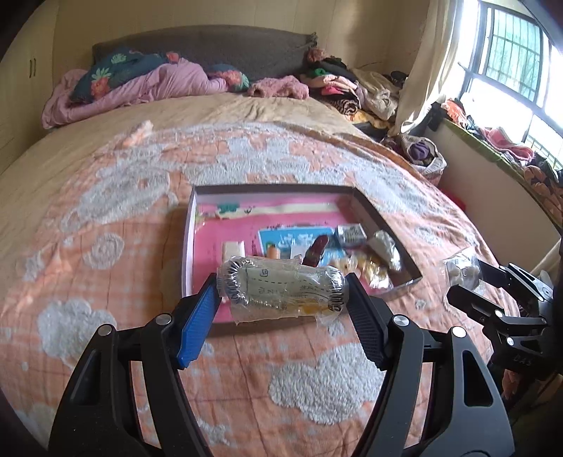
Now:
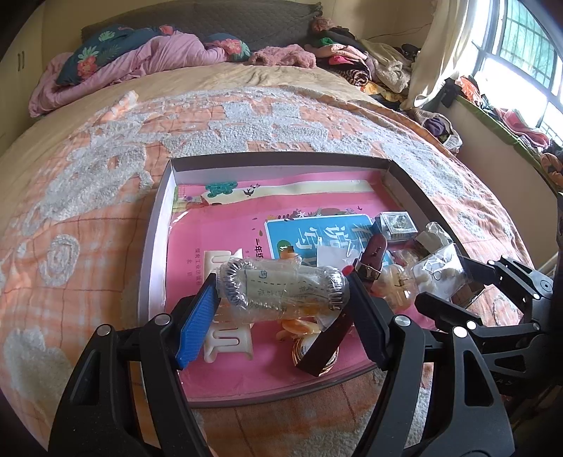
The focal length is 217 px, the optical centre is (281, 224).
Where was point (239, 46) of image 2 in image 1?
[239, 77]
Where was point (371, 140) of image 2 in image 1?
[346, 170]
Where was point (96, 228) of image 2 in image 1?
[137, 229]
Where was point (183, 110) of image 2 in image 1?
[194, 143]
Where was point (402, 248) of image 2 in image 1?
[355, 249]
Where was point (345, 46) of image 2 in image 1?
[336, 77]
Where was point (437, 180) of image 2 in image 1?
[401, 200]
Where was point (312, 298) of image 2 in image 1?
moved
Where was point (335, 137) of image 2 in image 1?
[315, 169]
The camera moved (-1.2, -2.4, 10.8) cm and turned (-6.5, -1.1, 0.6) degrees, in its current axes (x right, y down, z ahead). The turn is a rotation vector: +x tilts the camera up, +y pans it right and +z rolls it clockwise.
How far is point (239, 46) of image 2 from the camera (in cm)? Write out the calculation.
Match in image 1: (239, 77)
Lens distortion: too large to triangulate
Depth by eye ~ 98.3 cm
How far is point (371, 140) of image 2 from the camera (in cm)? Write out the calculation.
Match in image 1: (346, 170)
Lens distortion: too large to triangulate
Depth by eye ~ 40.9 cm
